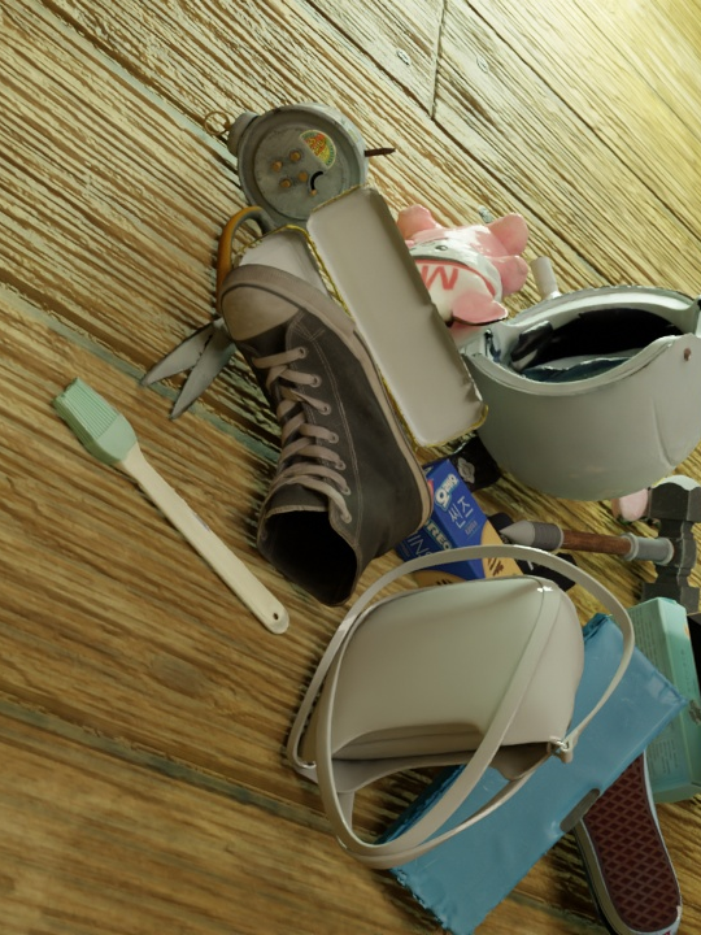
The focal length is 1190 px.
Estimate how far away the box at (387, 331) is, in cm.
91.0
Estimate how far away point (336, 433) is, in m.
0.780
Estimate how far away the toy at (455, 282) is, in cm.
102.4
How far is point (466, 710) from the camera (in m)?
0.703
